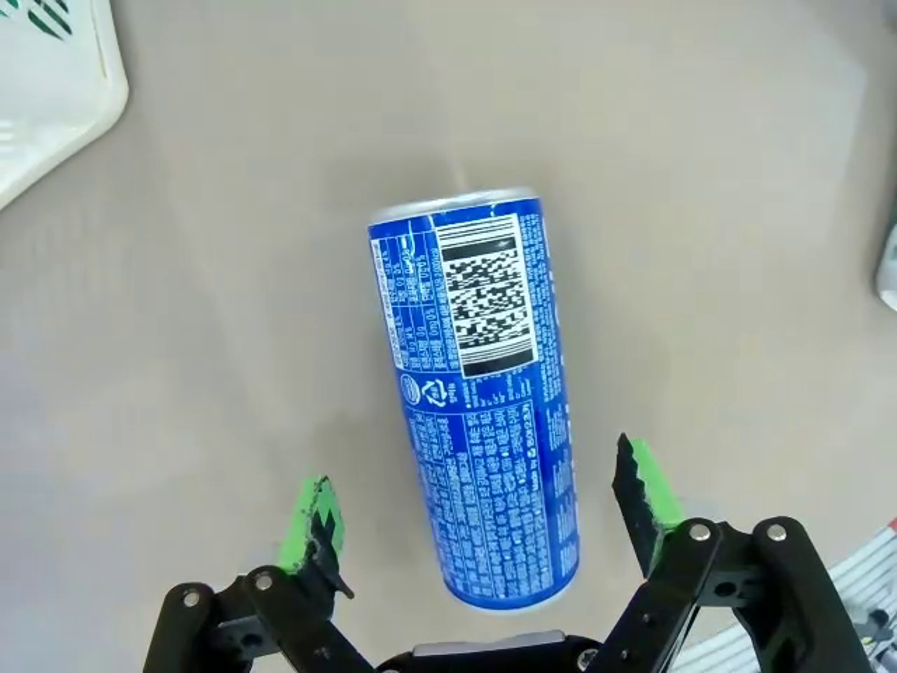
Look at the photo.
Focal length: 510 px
the blue can, width
Answer in a sentence. The physical width of the blue can comes out to 49 mm.
Find the depth of the blue can. Answer in a sentence. From the viewpoint of this photo, the blue can is 135 mm away.
